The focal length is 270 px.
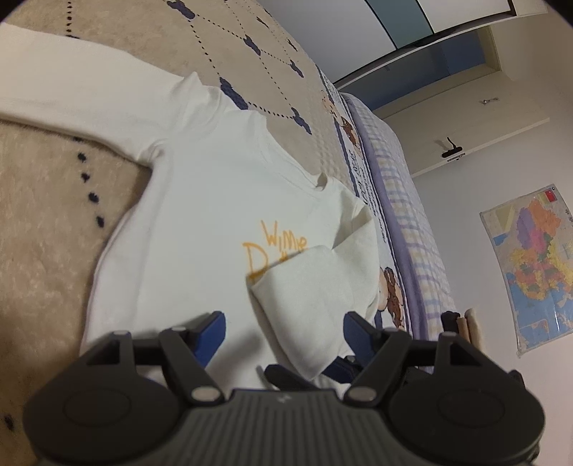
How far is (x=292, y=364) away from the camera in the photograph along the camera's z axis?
194 mm

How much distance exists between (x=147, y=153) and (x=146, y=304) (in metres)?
0.095

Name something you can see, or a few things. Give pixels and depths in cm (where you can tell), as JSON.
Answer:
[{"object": "white shirt", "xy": [200, 229], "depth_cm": 17.4}, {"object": "cupboard", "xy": [462, 111], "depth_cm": 168.0}, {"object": "bed", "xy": [279, 47], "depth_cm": 58.5}, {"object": "map", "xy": [530, 265]}, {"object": "blanket", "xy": [46, 229]}, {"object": "white wall", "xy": [476, 229], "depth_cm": 149.8}]

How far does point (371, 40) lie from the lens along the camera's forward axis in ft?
3.826

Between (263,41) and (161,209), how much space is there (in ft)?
1.980

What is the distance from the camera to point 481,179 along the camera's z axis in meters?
1.552

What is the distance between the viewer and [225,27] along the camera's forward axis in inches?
14.32

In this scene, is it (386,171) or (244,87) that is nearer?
(244,87)

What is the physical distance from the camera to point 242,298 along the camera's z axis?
18.9 cm

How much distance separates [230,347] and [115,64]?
235mm

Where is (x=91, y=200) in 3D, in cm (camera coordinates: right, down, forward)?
(-10.5, -2.8, 11.6)

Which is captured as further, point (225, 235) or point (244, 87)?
point (244, 87)

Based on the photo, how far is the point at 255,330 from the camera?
18.7 cm

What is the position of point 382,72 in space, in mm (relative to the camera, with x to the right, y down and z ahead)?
(1315, -2404, 2818)

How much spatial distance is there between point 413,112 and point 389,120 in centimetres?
25.6

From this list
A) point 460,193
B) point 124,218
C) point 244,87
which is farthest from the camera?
point 460,193

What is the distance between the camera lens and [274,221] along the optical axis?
0.251 m

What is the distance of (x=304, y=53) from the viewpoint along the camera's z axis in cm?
87.9
